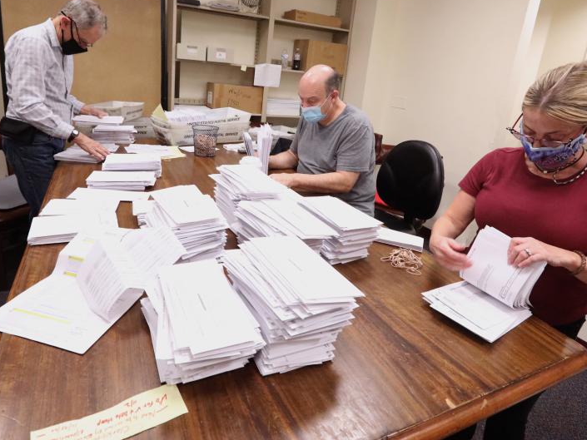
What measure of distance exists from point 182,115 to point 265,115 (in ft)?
4.73

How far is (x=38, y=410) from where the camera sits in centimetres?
67

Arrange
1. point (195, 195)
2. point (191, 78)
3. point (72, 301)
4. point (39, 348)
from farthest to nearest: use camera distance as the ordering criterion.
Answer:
point (191, 78)
point (195, 195)
point (72, 301)
point (39, 348)

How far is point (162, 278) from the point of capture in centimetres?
87

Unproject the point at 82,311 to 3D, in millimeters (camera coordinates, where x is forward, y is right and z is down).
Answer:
(924, -475, 206)

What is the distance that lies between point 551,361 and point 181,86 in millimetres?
3834

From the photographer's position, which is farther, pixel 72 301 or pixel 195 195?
pixel 195 195

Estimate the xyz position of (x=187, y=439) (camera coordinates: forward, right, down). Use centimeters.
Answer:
(64, -17, 34)

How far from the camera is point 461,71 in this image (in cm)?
349

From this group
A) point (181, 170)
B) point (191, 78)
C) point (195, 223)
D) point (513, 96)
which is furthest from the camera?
point (191, 78)

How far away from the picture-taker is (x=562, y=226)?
1.13 m

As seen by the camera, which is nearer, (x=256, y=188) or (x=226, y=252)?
(x=226, y=252)

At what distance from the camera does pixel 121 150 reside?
2.34 m

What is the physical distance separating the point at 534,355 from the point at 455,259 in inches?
12.2

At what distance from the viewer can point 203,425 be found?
671 millimetres

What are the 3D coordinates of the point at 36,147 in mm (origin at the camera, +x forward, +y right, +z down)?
(2113, -1329, -375)

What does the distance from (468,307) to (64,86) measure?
222 centimetres

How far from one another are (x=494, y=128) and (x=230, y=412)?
327 cm

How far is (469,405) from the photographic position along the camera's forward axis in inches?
30.7

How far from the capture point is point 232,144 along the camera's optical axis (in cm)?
282

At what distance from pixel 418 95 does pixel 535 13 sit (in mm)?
1157

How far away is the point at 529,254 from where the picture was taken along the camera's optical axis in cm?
100

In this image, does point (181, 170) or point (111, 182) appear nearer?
point (111, 182)
